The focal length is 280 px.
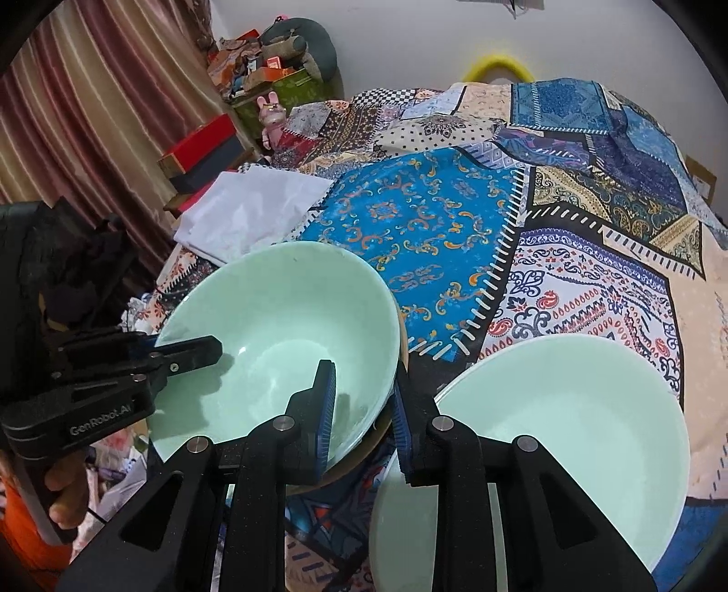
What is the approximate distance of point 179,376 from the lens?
148mm

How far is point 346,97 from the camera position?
139.6 centimetres

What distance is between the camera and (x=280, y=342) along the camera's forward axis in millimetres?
177

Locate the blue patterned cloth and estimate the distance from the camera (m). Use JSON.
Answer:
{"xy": [422, 228], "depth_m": 0.247}

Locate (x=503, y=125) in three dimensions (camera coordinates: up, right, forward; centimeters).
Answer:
(38.1, 31.6, 45.6)

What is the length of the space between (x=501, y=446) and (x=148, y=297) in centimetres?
82.3

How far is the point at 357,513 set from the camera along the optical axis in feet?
0.42

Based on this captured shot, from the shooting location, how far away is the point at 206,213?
2.044 feet

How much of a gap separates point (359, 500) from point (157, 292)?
0.71 m

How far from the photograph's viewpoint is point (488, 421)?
123 mm

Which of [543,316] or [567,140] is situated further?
[567,140]

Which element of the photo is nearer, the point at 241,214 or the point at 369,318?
the point at 369,318

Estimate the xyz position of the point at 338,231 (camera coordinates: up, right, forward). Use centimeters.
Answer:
(6.9, -1.7, 26.6)

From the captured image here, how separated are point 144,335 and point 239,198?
576 mm

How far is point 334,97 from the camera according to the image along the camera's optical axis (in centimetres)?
135.4

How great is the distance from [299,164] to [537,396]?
2.603 ft

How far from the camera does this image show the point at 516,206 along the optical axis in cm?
23.3

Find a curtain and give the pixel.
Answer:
(91, 114)

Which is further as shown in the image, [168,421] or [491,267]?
[491,267]
